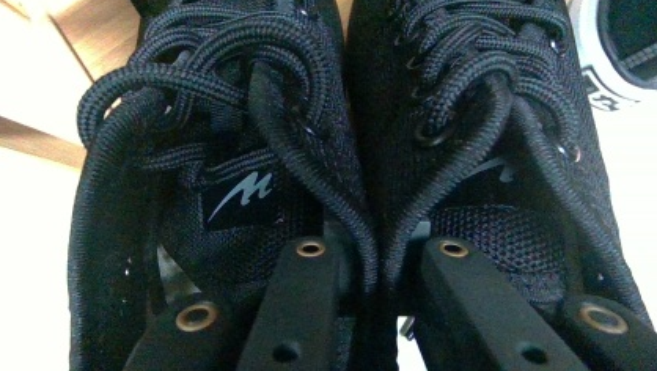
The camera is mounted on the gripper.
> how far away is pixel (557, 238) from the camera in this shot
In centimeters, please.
8.2
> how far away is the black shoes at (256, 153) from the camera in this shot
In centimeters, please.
9.0
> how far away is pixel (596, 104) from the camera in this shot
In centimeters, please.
17.9
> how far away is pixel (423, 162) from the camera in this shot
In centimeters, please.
8.3
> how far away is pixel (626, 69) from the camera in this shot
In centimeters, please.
15.5
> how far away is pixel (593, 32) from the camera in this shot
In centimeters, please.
16.2
